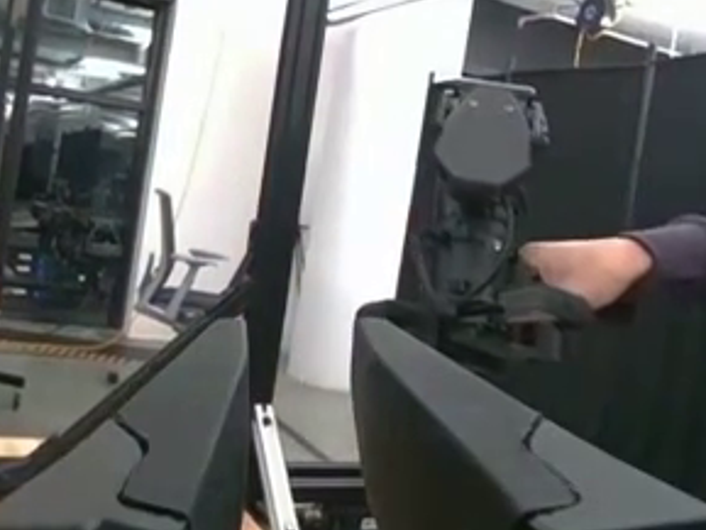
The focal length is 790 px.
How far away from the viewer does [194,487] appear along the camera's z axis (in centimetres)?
6.2

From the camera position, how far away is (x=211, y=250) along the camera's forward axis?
4155mm

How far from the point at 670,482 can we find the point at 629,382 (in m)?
0.263

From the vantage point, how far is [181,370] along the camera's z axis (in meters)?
0.086

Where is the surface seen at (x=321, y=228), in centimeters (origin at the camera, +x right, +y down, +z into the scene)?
(-16.9, -18.3, 393.5)

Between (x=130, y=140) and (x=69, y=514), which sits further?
(x=130, y=140)

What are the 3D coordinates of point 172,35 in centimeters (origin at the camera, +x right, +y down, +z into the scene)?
(-96.0, -121.9, 405.9)

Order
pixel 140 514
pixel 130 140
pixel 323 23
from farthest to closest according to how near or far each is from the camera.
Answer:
pixel 130 140, pixel 323 23, pixel 140 514

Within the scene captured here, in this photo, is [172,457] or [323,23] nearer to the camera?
[172,457]

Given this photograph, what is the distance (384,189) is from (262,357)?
2.943m

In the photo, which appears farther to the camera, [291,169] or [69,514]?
[291,169]

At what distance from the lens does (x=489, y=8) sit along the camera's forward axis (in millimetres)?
3821

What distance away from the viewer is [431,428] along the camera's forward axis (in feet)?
0.256

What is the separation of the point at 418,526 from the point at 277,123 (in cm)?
73.7

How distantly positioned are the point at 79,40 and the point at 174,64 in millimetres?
544

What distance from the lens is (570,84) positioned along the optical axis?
2418 millimetres

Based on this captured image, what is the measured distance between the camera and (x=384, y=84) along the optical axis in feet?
12.285

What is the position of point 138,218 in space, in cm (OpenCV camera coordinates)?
(-116.6, -25.0, 416.5)

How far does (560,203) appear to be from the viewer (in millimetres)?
2414

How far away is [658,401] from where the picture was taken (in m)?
2.202

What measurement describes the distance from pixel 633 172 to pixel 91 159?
2861 mm

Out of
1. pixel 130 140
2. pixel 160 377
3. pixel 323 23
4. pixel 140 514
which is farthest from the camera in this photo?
pixel 130 140

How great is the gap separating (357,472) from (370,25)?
3176 mm
